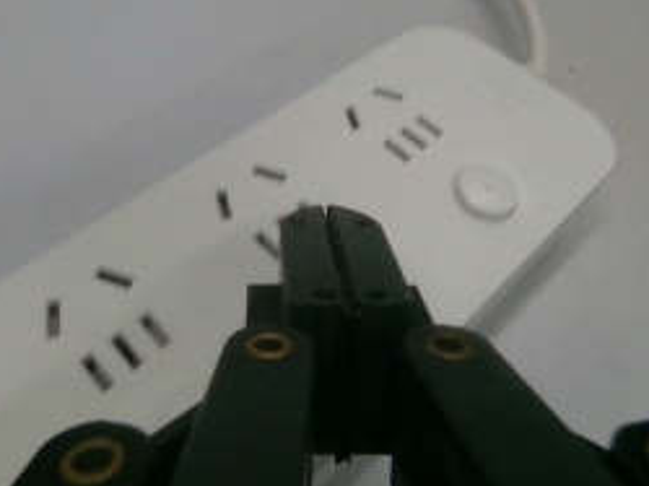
**Question:** Check this for me: is the small round button narrower than 0.03 meters? Answer yes or no.
**Answer:** yes

**Question:** the spot where the white power strip located at x=437, y=141 is: what camera-relative move (left/right, up/down, forward/back) gets the small round button located at x=486, y=193 there?
**Answer:** left 0.008 meters, then up 0.013 meters, then forward 0.010 meters

